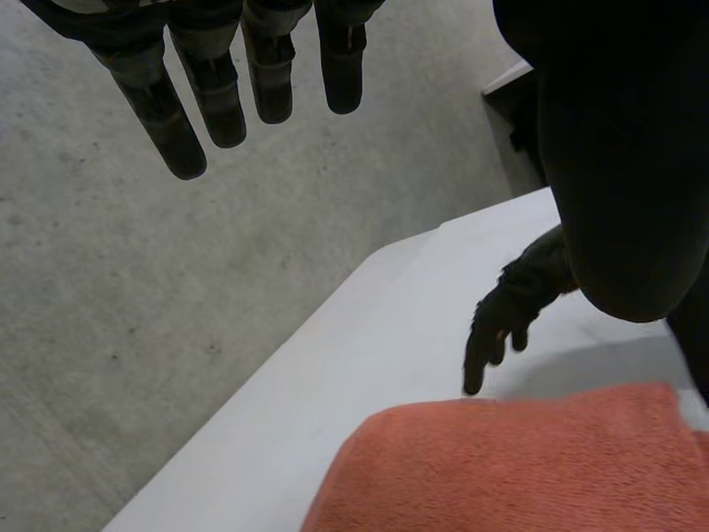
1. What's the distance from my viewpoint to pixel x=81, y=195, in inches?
About 22.4 in
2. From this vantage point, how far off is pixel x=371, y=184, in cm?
About 102.0 cm
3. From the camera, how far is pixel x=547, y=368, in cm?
About 34.1 cm
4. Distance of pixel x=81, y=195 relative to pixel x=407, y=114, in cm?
About 87.3 cm
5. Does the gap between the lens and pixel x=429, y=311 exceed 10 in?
Yes
